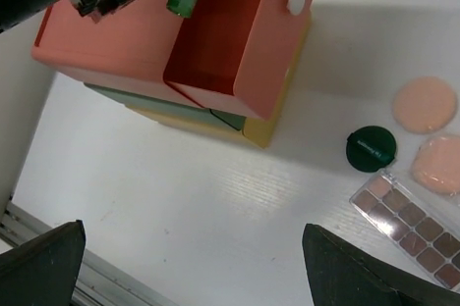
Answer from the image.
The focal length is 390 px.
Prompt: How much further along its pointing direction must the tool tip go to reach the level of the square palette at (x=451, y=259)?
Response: 4 inches from the fingertips.

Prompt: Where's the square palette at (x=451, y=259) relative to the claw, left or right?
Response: Right for the square palette at (x=451, y=259).

